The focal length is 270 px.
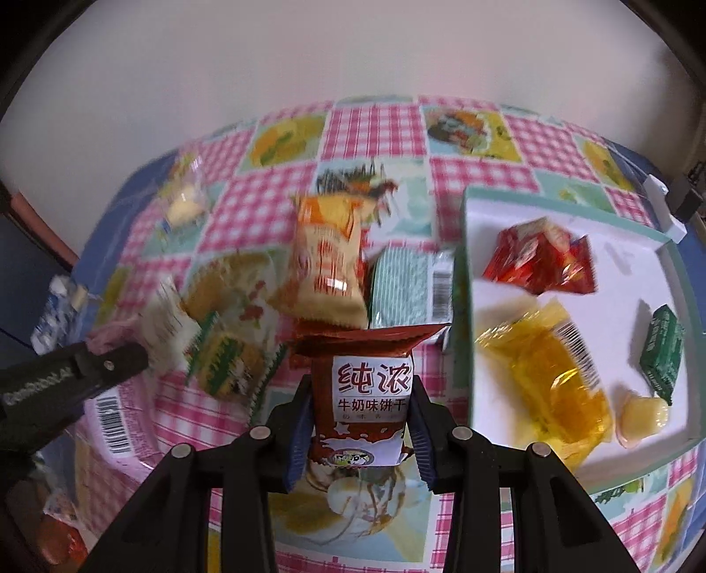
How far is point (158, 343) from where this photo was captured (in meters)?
0.194

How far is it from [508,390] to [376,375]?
0.362ft

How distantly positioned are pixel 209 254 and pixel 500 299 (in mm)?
269

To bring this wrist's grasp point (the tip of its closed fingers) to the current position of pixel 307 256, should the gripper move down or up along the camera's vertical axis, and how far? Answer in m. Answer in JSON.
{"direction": "up", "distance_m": 0.068}

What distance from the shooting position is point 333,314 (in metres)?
0.164

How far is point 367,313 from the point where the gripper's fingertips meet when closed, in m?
0.052

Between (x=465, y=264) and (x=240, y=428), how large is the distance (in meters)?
0.194

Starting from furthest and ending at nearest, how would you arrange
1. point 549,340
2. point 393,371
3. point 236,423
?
1. point 236,423
2. point 549,340
3. point 393,371

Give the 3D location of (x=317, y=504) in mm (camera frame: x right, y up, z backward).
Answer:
(-26, -125, -142)

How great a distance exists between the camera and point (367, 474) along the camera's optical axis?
14.8 cm

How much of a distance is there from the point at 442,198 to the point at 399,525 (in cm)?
26.3

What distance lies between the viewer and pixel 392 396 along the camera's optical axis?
9.7 cm

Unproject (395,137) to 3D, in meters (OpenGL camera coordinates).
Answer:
(0.045, 0.206, -0.274)

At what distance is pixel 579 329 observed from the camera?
15.7 cm

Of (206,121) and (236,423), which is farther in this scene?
(206,121)

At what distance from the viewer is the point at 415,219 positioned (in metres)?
0.222

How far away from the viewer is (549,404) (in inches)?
4.44

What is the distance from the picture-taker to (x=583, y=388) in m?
0.102

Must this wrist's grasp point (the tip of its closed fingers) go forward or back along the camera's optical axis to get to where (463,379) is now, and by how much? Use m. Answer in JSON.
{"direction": "forward", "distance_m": 0.034}

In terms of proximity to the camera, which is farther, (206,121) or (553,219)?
(206,121)

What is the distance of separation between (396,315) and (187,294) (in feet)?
0.665

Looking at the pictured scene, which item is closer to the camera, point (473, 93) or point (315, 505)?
point (315, 505)

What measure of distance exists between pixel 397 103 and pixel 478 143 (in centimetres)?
13.6

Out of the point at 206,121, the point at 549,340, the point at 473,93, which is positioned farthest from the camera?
the point at 206,121

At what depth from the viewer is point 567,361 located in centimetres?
11.1

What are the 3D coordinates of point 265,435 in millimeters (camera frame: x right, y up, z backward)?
(-28, -38, -74)

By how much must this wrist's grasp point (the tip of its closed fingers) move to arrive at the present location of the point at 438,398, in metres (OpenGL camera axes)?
(0.050, -0.019, -0.032)
